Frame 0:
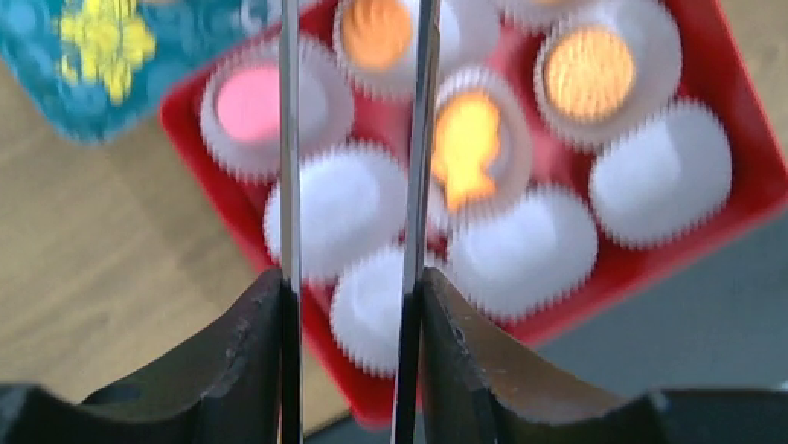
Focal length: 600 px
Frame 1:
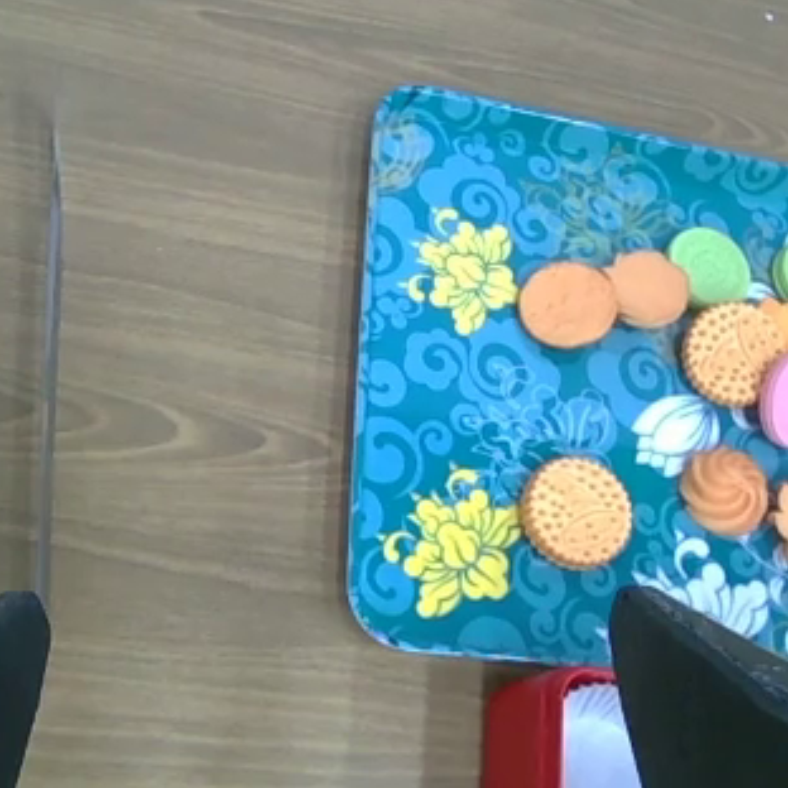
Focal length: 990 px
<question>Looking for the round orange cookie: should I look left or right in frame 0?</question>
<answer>right</answer>
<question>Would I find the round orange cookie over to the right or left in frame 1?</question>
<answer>right</answer>
